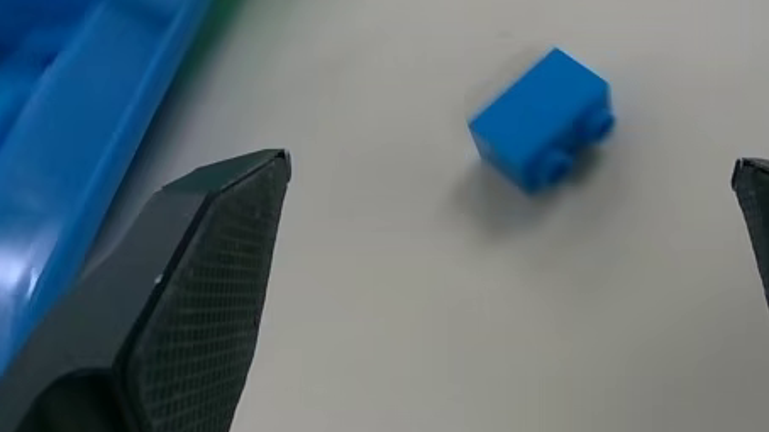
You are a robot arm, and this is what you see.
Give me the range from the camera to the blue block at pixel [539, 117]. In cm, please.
Relative to the camera, the blue block at pixel [539, 117] sits at a depth of 17.0 centimeters.
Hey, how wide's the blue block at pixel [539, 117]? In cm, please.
The physical width of the blue block at pixel [539, 117] comes out to 3.5 centimeters.
